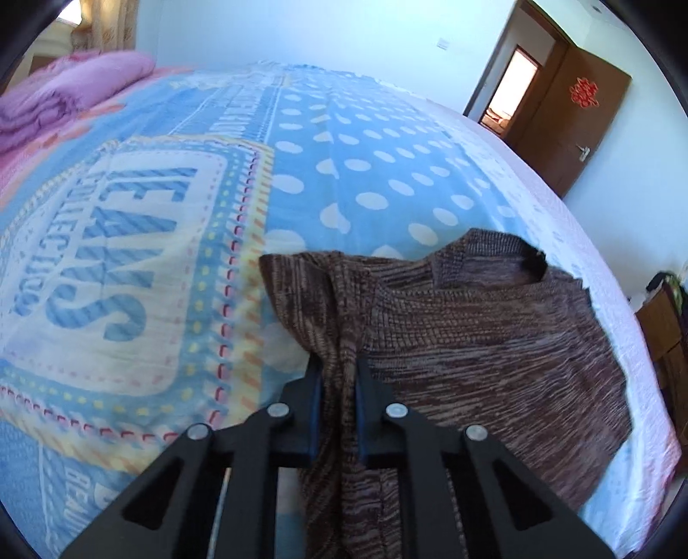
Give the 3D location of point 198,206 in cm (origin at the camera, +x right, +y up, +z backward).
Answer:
(-10.3, 6.5, -17.1)

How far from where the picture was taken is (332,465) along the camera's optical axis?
0.092 meters

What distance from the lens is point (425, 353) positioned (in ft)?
0.475

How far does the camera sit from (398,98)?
64.0cm

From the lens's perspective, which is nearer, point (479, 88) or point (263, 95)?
point (263, 95)

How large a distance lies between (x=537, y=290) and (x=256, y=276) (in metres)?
0.264

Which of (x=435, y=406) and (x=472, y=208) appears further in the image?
(x=472, y=208)

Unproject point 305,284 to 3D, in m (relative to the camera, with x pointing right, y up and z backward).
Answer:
(-0.016, 0.005, -0.132)

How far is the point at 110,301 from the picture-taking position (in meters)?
0.115

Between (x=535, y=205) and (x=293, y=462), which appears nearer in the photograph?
(x=293, y=462)

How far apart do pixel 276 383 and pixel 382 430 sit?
68 millimetres

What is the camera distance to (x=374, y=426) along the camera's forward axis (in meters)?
0.072

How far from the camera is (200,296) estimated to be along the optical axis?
0.135 meters

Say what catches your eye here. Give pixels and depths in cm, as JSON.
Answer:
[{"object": "blue polka-dot bedspread", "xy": [365, 172], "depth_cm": 26.3}]

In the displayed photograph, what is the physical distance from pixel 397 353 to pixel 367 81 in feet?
3.366

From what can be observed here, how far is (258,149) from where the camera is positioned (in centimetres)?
23.4

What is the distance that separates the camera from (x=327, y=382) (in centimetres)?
11.3

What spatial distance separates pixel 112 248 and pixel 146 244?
2.9cm
